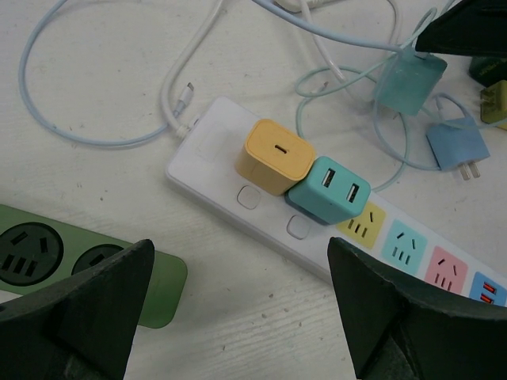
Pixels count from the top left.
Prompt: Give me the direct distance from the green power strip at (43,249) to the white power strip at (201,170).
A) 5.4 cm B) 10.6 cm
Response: B

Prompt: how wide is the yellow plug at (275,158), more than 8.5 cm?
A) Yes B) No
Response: B

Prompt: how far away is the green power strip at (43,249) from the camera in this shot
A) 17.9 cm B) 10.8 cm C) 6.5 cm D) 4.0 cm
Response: A

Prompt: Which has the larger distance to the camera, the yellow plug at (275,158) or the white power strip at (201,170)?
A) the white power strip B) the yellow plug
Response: A

